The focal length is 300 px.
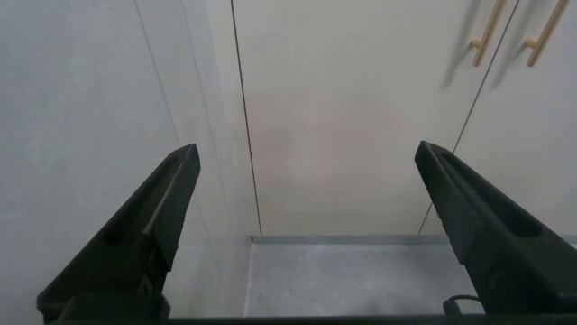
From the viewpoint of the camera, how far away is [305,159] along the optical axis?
1.920ft

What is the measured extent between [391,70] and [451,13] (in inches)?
4.17

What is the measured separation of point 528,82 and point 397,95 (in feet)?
0.692

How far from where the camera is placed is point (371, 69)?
464 mm

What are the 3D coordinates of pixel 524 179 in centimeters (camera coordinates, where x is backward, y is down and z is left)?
(-62.0, 2.7, -50.2)

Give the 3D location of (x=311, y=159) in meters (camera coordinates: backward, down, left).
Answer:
(-0.585, -0.014, -0.046)

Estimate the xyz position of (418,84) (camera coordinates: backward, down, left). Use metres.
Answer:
(-0.479, -0.134, -0.213)

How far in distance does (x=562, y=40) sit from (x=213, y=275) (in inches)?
24.56

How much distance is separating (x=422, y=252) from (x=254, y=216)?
1.554 ft

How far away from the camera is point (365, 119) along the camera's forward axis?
1.721ft

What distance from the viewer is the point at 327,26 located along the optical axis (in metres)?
0.424

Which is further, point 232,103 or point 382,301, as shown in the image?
point 382,301

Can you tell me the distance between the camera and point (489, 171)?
60.9cm

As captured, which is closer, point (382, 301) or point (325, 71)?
point (325, 71)

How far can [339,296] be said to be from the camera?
71.7 centimetres

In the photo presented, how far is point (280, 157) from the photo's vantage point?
584mm

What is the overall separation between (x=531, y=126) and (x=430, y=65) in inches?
9.76

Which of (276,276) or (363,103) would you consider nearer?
(363,103)

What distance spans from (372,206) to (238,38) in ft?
1.491

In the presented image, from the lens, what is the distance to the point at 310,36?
0.433 meters

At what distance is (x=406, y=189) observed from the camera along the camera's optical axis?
0.632 m
